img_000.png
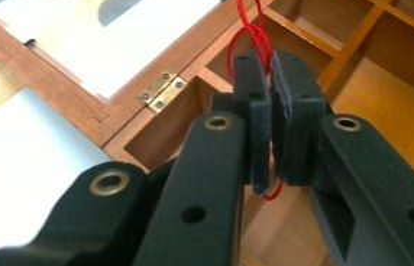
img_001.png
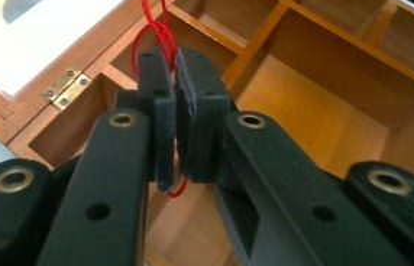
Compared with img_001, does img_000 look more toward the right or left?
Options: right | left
left
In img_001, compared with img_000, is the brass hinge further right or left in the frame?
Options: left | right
left
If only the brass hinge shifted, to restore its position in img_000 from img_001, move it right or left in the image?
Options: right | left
right
